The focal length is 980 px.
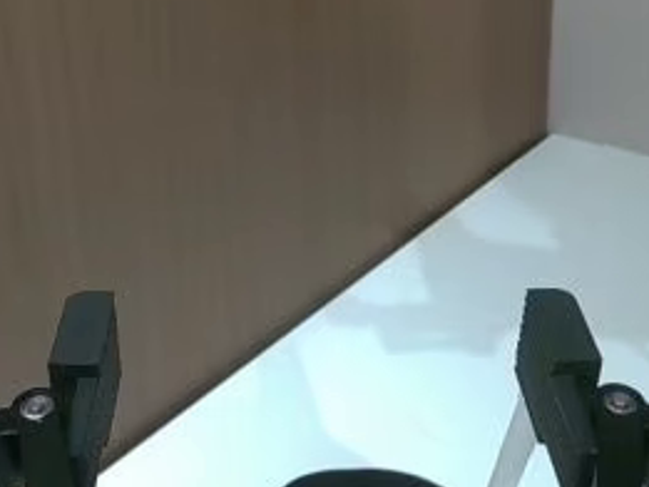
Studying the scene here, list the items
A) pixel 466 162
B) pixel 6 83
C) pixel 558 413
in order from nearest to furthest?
pixel 558 413 < pixel 6 83 < pixel 466 162

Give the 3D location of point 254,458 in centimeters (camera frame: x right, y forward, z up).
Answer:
(-3.4, 48.5, -10.2)

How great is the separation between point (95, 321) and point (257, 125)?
331mm

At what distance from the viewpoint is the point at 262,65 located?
0.477 meters

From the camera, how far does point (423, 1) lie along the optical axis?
1.896ft

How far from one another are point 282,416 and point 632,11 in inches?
15.19

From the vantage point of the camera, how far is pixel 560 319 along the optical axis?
166mm

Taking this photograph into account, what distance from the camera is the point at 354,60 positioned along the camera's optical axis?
540 mm

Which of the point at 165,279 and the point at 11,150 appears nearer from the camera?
the point at 11,150

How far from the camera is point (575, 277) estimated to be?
0.607 meters

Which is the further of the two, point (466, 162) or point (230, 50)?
point (466, 162)

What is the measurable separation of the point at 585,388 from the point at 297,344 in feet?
1.352

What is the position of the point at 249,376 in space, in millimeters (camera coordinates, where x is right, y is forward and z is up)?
(-41, 539, -71)

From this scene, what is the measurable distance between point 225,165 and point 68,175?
9.8cm

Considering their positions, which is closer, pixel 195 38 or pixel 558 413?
pixel 558 413

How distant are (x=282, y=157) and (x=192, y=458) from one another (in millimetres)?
157

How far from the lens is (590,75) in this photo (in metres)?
0.729

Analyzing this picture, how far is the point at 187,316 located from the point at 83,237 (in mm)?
92

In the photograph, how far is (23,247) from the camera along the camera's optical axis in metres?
0.395

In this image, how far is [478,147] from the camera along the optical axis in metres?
0.699

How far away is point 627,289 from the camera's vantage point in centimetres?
59.5

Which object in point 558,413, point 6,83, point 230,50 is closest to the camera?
point 558,413

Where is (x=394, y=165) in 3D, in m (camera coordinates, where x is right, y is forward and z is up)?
(0.043, 0.613, 0.050)
